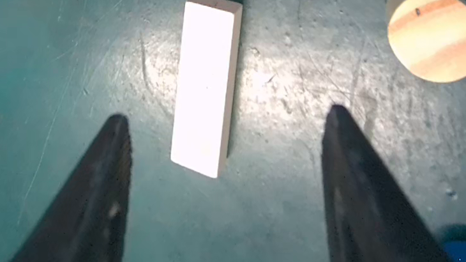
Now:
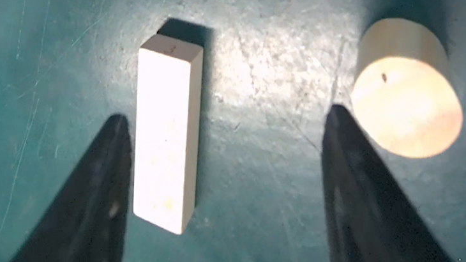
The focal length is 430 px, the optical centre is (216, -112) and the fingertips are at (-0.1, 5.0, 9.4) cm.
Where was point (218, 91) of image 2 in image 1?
[254, 47]
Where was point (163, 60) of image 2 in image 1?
[208, 12]
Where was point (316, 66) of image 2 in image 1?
[346, 20]
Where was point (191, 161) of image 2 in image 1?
[228, 113]
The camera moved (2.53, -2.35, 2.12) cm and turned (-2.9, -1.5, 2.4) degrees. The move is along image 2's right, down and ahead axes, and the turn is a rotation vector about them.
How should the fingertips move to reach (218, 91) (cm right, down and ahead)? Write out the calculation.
In image 1: (254, 47)
Lens distortion: small
Without the rotation = (254, 47) rotated by (2.9, 1.5, -2.4) degrees = (271, 21)
Disparity in y = 21 - 91 = -70 px
Pixels from centre = 21 - (-112) = 133 px
Depth = (focal length * move down - pixels from centre * move ahead) / disparity = (430 * (-2.35) - 133 * 2.12) / (-70) = (-1010.5 - 281.96) / (-70) = -1292.46 / (-70) = 18.5 cm
Right of the camera ~ 0.1 cm
Down from the camera ~ 8.2 cm
Offset = (right, down, depth) - fingertips = (0.1, 8.2, 18.5) - (-0.1, 5.0, 9.4) = (0.2, 3.2, 9.1) cm
Would the fingertips close on that exact spot? no
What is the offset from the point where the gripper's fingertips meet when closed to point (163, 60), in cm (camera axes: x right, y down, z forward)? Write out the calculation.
In image 1: (208, 12)
Lens distortion: small
Without the rotation = (208, 12) rotated by (2.9, 1.5, -2.4) degrees = (224, -11)
Disparity in y = -11 - 60 = -71 px
Pixels from centre = -11 - (-112) = 101 px
Depth = (focal length * move down - pixels from centre * move ahead) / disparity = (430 * (-2.35) - 101 * 2.12) / (-71) = (-1010.5 - 214.12) / (-71) = -1224.62 / (-71) = 17.2 cm
Right of the camera ~ -2.1 cm
Down from the camera ~ 6.5 cm
Offset = (right, down, depth) - fingertips = (-2.1, 6.5, 17.2) - (-0.1, 5.0, 9.4) = (-2.0, 1.5, 7.8) cm
Would the fingertips close on that exact spot? no
